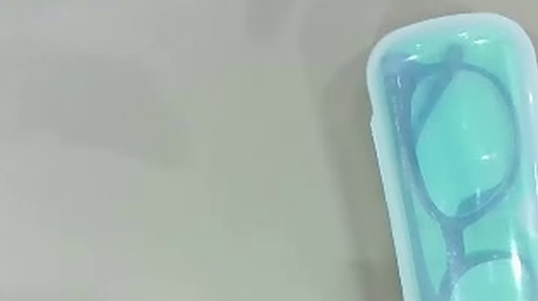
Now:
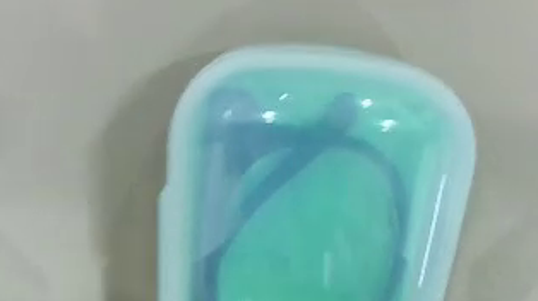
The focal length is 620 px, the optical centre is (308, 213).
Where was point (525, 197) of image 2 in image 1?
out of view
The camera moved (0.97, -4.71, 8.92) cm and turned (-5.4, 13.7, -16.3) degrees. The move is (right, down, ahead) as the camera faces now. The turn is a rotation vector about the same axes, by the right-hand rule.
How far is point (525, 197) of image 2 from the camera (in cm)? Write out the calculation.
Match in image 1: out of view, so can't triangulate
Depth by eye ≈ 15.3 cm
